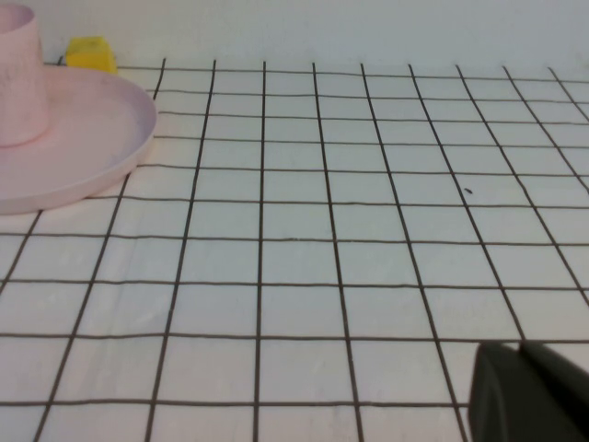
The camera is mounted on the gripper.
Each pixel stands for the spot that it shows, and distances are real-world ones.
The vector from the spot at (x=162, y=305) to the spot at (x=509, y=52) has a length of 47.7 cm.
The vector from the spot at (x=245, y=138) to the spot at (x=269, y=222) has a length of 11.1 cm.
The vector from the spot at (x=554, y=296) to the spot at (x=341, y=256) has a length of 14.2 cm.
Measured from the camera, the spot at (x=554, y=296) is 37.3 cm away.
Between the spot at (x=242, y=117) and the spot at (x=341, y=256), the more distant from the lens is the spot at (x=242, y=117).
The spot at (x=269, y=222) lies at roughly 40.5 cm from the camera.
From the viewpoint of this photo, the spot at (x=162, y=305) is 34.4 cm away.
